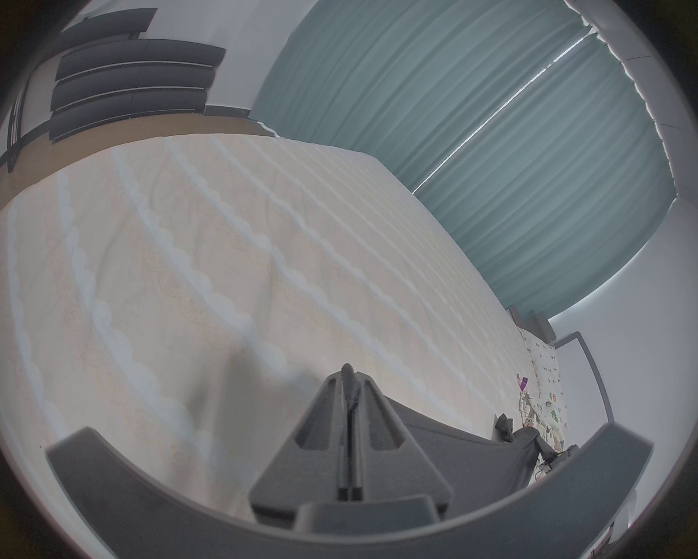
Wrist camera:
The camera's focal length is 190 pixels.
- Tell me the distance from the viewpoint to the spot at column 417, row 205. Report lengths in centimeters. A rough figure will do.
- Looking through the camera, the spot at column 417, row 205 is about 87 cm away.
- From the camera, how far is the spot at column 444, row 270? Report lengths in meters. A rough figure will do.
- From the viewpoint of this photo, the spot at column 444, row 270 is 0.52 m away.
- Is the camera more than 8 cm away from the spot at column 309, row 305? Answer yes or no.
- yes
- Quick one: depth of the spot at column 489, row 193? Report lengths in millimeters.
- Relative to the camera, the spot at column 489, row 193 sits at a depth of 1054 mm.
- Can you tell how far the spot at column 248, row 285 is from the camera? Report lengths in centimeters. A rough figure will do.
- Relative to the camera, the spot at column 248, row 285 sits at a depth of 15 cm.
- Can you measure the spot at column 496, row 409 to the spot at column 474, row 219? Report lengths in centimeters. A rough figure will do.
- Going straight from the spot at column 496, row 409 to the spot at column 474, row 219 covers 129 cm.
